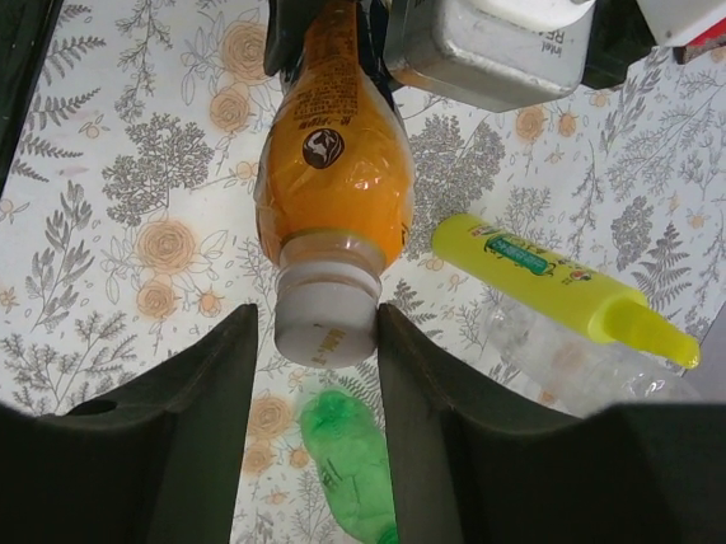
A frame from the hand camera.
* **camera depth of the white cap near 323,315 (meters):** 0.13
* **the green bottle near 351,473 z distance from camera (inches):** 14
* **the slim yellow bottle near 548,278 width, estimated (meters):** 0.04
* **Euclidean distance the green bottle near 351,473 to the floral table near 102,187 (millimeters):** 260
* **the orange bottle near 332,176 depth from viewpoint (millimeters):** 148
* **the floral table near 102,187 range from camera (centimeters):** 33
